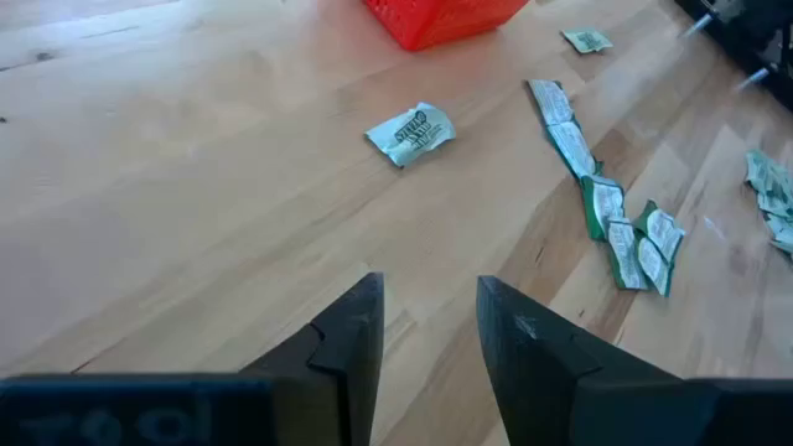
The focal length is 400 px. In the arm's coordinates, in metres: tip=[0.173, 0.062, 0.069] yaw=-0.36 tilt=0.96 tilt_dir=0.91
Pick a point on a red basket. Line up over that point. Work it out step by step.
Red basket: pixel (425, 22)
Going straight down, the gripper lands at: (350, 360)
Error right in the image ≈ 0.025 m
Error up in the image ≈ 0.206 m
Image right, in the arm's axes = (cos(yaw), sin(yaw)) = (cos(-0.36), sin(-0.36)) = (0.936, -0.352)
Image up, in the arm's axes = (-sin(yaw), cos(yaw)) = (0.352, 0.936)
Move = error right × image right + error up × image up = 0.025 × (0.936, -0.352) + 0.206 × (0.352, 0.936) = (0.096, 0.184) m
Target = tip + move = (0.173, 0.062) + (0.096, 0.184) = (0.269, 0.246) m
Length of the move = √(0.096² + 0.184²) = 0.208 m
Already lined up (within 0.02 m)? 0.208 ≥ 0.02, so no
